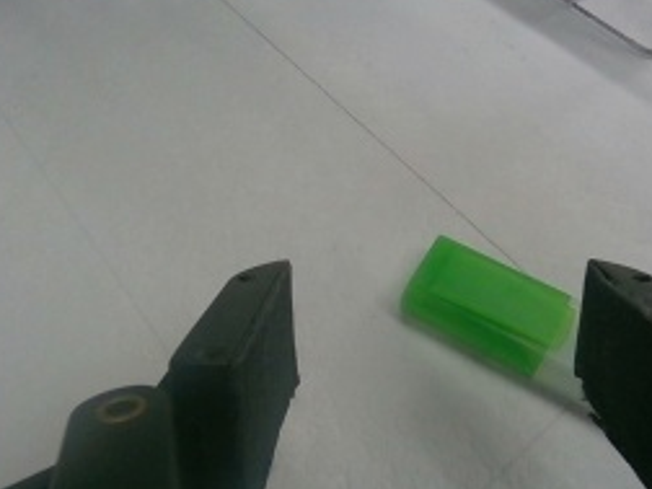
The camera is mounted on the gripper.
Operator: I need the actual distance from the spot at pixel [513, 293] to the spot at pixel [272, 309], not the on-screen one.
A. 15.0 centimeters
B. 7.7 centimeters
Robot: B. 7.7 centimeters
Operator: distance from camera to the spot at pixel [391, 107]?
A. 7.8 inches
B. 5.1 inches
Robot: A. 7.8 inches
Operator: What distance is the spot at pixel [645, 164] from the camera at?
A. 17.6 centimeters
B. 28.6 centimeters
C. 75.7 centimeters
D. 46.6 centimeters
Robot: A. 17.6 centimeters
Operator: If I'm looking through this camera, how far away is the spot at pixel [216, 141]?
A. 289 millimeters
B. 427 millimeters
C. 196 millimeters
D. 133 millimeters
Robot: C. 196 millimeters
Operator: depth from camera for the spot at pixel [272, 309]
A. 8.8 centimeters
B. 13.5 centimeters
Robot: A. 8.8 centimeters
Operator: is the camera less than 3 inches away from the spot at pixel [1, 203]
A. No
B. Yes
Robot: A. No
